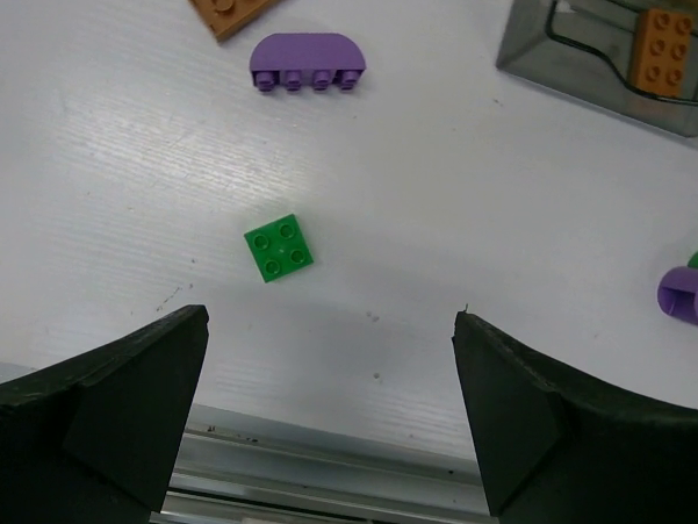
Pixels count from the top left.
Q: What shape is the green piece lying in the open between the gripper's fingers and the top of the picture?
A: Square
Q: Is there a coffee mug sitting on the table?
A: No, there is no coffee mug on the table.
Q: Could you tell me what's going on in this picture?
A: Two dark gripper fingers reach over a pale, scuffed surface with a few colourful toy building bricks scattered on it and a see-through grey container in the corner.
Q: Depth estimate for the orange brick located at (660, 49), please.
A: about 11.6 in
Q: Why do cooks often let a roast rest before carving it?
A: Resting lets the juices settle back through the meat, so less is lost when it is cut.
Q: Which of the purple brick located at (307, 65) and the spot at pixel (297, 438) is at the greater distance from the camera?
A: the spot at pixel (297, 438)
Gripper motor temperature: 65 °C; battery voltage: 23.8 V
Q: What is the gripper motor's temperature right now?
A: 65 °C
